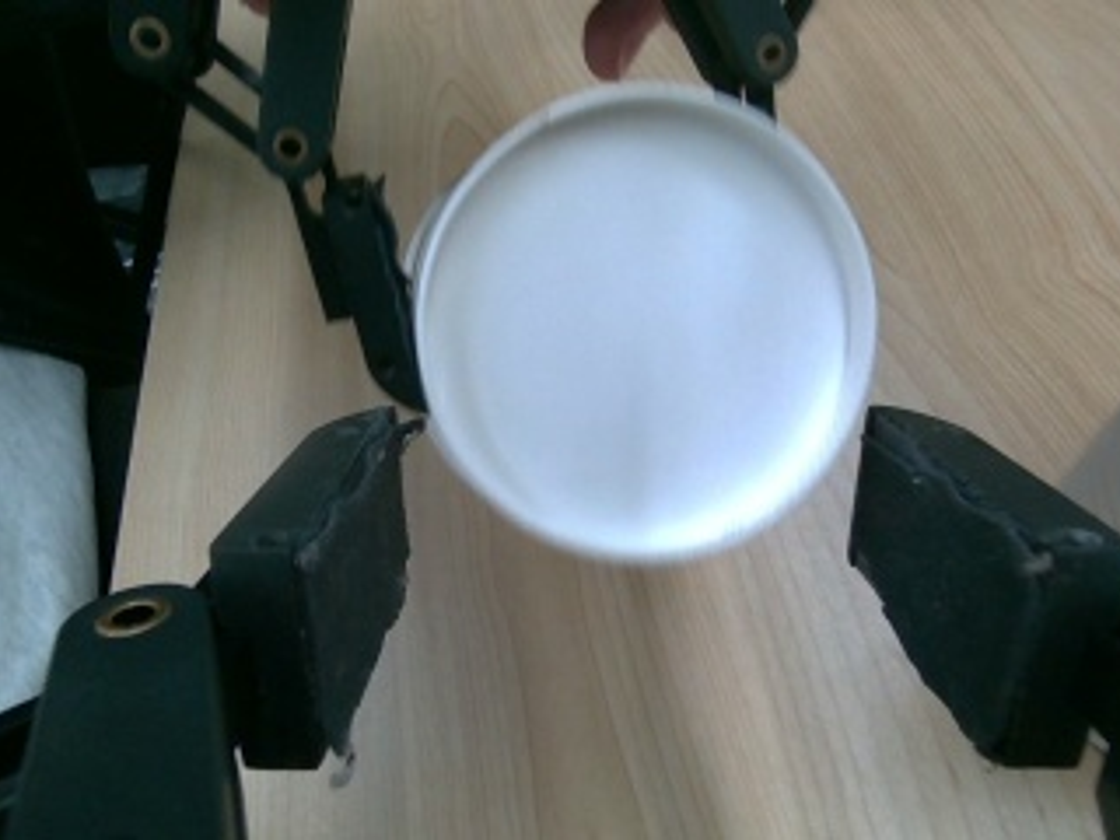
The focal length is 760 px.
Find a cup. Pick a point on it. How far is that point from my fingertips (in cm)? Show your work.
Where the fingertips would meet: at (629, 464), depth ~ 11.2 cm
Cup: at (638, 257), depth ~ 11.5 cm
Forward = object depth - fingertip depth = 11.5 - 11.2 = 0.3 cm
Right of the fingertips ~ 0.2 cm
Down from the fingertips ~ -3.1 cm
Straight-line distance = sqrt(forward**2 + right**2 + down**2) = sqrt(0.3**2 + 0.2**2 + (-3.1)**2) = 3.1 cm
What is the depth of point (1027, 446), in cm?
20.3
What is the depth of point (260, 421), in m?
0.25
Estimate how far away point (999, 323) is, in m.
0.23
